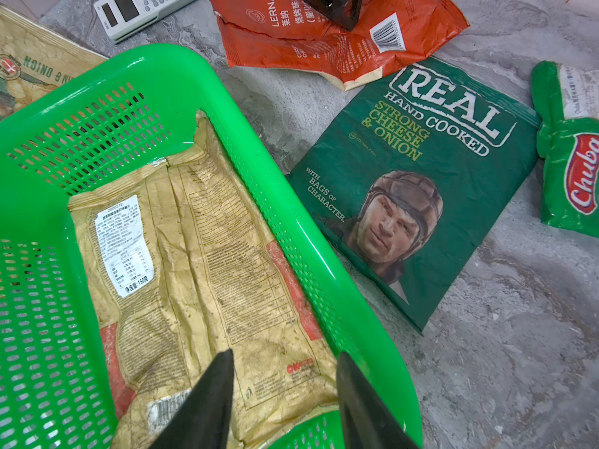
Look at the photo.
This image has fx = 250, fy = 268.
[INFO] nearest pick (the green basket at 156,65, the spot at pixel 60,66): green basket at 156,65
